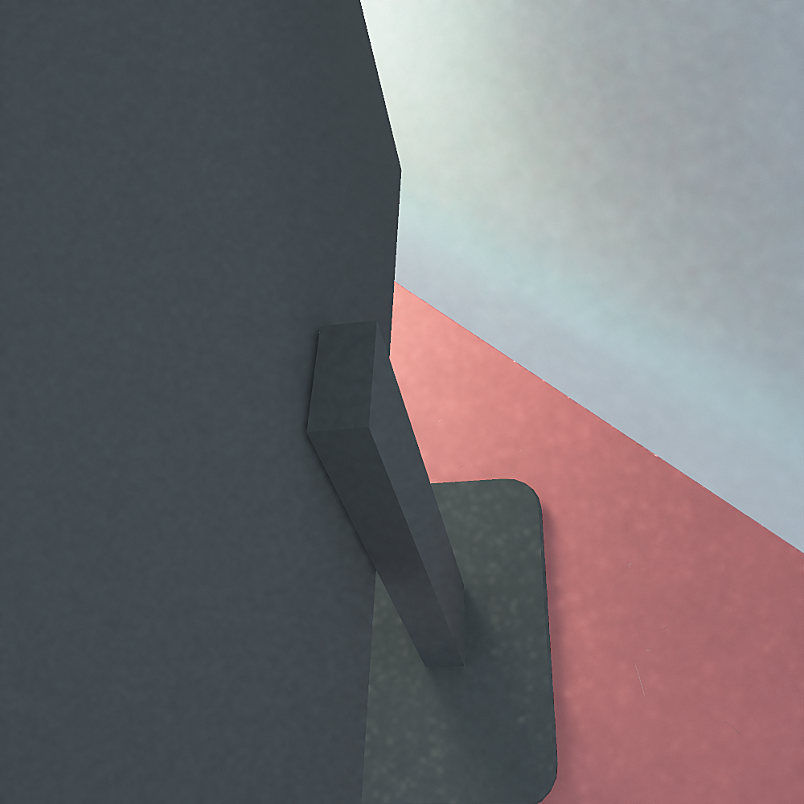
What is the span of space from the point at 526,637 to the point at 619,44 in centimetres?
36.6

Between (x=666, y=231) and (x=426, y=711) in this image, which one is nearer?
(x=426, y=711)

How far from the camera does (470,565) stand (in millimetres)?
583

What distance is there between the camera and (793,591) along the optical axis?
54.1 centimetres

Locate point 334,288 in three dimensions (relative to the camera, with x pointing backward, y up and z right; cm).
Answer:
(-40.4, 5.4, -3.2)

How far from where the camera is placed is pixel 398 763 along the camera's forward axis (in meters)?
0.52

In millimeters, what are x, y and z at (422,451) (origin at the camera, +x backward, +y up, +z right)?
(-658, -38, 16)

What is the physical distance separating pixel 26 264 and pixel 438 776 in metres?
0.43

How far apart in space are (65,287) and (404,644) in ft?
1.40

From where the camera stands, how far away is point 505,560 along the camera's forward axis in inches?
22.85

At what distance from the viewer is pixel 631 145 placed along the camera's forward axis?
0.55 m

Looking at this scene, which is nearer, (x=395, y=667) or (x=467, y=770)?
(x=467, y=770)

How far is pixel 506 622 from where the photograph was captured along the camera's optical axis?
555mm

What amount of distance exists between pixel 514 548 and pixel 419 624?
0.12 meters

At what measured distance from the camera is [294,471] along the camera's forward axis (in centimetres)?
32.1

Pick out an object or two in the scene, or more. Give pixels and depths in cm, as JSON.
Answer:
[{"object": "monitor", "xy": [234, 437], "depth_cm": 26.5}]

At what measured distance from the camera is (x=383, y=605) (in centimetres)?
57.9

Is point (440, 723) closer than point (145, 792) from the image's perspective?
No
